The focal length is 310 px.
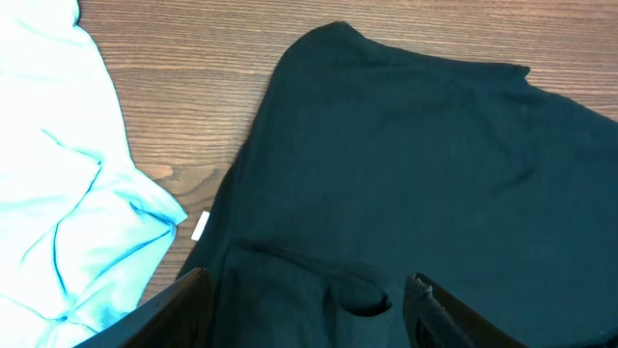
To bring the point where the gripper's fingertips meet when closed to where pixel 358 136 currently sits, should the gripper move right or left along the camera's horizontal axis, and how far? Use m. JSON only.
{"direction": "right", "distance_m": 0.046}

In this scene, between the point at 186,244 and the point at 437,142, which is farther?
the point at 437,142

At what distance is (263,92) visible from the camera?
0.292 meters

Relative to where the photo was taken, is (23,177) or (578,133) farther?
(578,133)

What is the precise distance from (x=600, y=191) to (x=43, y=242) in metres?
0.513

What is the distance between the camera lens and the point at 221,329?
0.857 feet

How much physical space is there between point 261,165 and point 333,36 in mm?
136

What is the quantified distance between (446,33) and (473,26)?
0.031 meters

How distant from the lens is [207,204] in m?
0.278

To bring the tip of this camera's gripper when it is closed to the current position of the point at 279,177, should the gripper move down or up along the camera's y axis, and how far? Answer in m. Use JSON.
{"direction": "up", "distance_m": 0.032}

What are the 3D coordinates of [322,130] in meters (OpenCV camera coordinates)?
(0.011, -0.041, 0.285)

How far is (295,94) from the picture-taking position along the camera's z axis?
28.0cm

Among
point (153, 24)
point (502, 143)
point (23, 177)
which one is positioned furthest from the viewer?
point (502, 143)

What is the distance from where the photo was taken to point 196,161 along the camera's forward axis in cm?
28.0

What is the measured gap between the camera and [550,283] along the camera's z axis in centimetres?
30.3

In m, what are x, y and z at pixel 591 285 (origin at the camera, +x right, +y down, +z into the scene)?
(0.278, 0.110, 0.307)

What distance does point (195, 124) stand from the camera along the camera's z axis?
283 mm

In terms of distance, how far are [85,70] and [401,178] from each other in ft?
0.982

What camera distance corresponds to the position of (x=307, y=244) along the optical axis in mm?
281

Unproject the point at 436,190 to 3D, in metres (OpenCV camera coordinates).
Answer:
(0.121, 0.015, 0.299)

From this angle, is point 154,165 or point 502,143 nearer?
point 154,165

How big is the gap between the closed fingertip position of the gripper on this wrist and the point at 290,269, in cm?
18.9

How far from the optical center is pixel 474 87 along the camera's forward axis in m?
0.306

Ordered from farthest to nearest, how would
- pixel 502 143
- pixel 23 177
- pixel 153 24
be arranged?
1. pixel 502 143
2. pixel 153 24
3. pixel 23 177

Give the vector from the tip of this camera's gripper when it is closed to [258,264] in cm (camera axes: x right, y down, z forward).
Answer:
(-4.4, 4.4, 17.7)

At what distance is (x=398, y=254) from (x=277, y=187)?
128mm

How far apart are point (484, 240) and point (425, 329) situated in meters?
0.260
